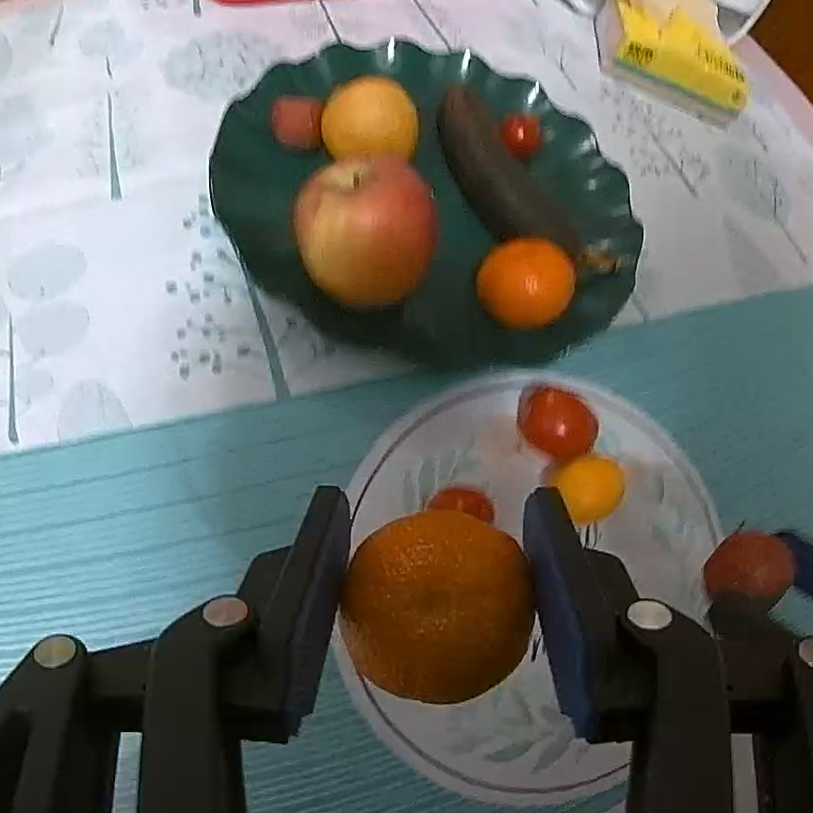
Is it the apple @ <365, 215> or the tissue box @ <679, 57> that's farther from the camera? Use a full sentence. Of the pair the apple @ <365, 215> and the tissue box @ <679, 57>, the one farther out is the tissue box.
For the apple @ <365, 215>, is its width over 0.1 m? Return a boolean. False
